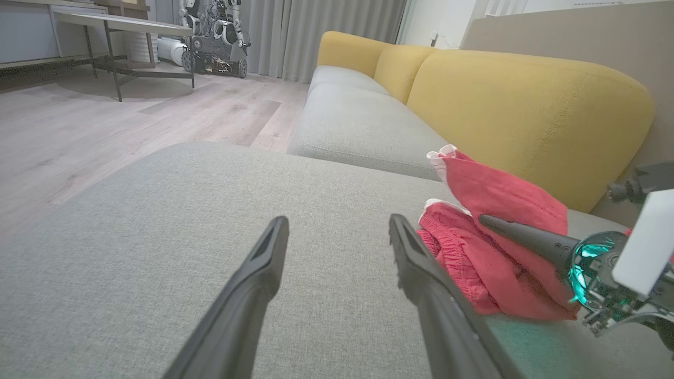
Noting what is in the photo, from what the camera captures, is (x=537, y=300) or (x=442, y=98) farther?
(x=442, y=98)

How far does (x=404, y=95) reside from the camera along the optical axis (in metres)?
1.673

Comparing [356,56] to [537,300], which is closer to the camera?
[537,300]

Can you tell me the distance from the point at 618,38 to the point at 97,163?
6.156 feet

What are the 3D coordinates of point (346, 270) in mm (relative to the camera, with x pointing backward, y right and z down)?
(-263, 10, 72)

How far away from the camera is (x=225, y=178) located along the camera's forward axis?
1.223 feet

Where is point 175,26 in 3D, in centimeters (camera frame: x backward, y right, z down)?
(-173.7, -112.6, -121.8)

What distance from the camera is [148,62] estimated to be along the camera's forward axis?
8.395 feet

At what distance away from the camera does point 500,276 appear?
0.759 feet

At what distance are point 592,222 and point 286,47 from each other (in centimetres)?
367.0

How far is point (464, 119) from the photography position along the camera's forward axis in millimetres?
947

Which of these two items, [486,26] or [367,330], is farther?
[486,26]

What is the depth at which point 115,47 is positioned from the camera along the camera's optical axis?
2401 mm

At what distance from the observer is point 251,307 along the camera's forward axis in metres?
0.070

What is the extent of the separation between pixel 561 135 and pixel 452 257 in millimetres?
596

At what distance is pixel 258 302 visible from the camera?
0.074m

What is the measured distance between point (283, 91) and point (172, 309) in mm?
2962

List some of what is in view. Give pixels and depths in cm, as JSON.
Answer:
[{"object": "yellow backrest", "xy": [526, 105], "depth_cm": 67.3}]
